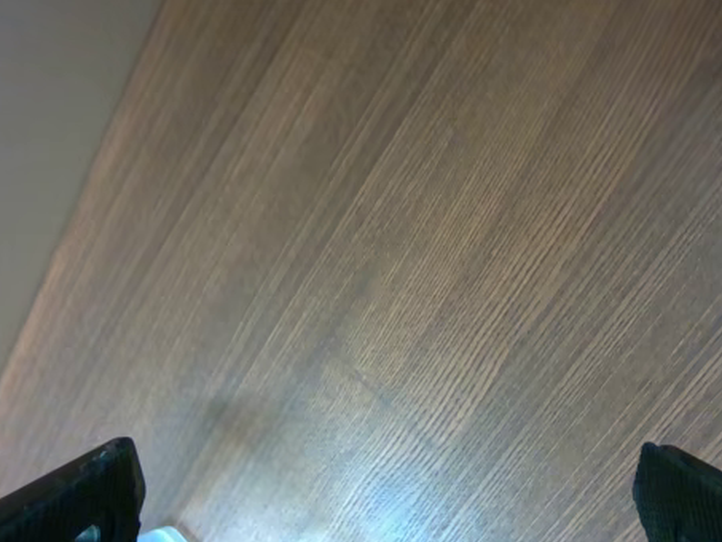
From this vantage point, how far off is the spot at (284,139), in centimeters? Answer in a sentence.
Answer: The spot at (284,139) sits 38.0 centimeters from the camera.
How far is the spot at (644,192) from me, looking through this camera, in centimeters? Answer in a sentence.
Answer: From the lens, the spot at (644,192) is about 26.7 centimeters away.
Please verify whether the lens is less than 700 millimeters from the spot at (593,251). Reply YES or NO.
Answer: YES
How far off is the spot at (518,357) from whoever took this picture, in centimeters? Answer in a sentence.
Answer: The distance from the camera to the spot at (518,357) is 29.2 centimeters.
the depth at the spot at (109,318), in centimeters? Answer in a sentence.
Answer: In camera coordinates, the spot at (109,318) has a depth of 45.2 centimeters.
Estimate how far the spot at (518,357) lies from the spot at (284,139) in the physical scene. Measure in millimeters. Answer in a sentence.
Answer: The actual distance between the spot at (284,139) and the spot at (518,357) is close to 224 millimeters.
